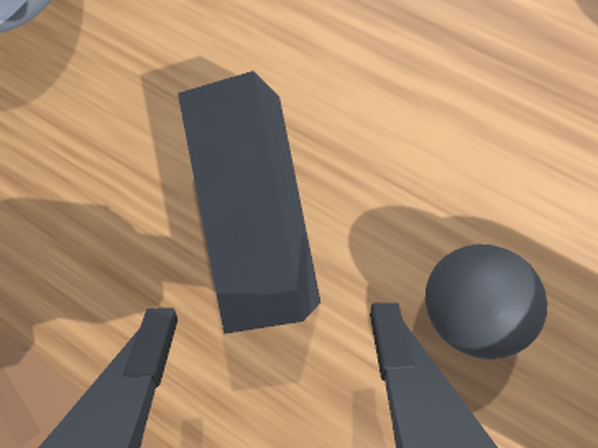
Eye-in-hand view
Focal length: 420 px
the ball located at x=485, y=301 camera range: 13.7 centimetres
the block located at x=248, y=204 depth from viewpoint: 16.3 centimetres
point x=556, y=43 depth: 16.8 centimetres
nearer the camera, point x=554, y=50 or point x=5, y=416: point x=554, y=50
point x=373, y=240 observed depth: 18.7 centimetres
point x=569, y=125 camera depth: 16.7 centimetres
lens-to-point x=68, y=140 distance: 22.6 centimetres
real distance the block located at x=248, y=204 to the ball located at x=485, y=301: 9.2 centimetres
